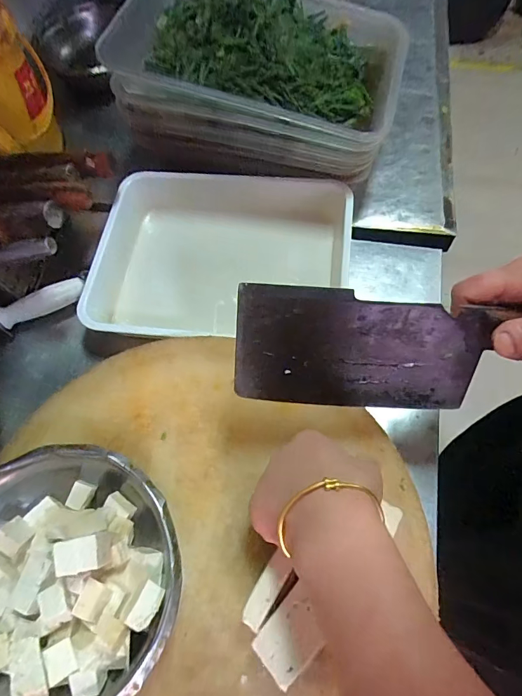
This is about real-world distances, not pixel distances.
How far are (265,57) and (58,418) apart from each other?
17.83 inches

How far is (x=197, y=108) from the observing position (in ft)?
1.573

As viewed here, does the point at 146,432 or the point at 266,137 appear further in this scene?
the point at 266,137

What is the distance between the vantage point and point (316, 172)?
52.5 centimetres

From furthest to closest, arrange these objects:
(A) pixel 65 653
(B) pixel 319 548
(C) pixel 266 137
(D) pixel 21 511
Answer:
(C) pixel 266 137
(D) pixel 21 511
(A) pixel 65 653
(B) pixel 319 548

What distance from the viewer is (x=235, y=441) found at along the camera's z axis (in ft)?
1.311

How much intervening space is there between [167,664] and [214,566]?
0.257 ft

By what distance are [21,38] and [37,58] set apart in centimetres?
3.5

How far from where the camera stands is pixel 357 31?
55.3cm

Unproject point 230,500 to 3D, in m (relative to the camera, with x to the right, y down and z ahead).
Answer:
(-0.029, 0.142, 0.384)

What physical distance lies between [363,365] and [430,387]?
2.38 inches

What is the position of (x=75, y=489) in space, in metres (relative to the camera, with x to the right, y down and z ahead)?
(-0.164, 0.126, 0.363)

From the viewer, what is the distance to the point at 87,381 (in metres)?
0.422

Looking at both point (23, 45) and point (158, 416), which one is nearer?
point (158, 416)

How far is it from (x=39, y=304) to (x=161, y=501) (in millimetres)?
313

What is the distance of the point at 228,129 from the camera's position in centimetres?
49.7

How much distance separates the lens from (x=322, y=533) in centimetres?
24.0

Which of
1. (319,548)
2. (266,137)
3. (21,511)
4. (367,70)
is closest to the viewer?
(319,548)

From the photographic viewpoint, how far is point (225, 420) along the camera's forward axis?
405 millimetres

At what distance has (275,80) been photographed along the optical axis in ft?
1.564

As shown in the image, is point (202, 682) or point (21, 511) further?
point (21, 511)

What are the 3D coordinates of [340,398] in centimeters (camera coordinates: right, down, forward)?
(6.6, 4.2, 34.5)

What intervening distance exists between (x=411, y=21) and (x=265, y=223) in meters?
0.559
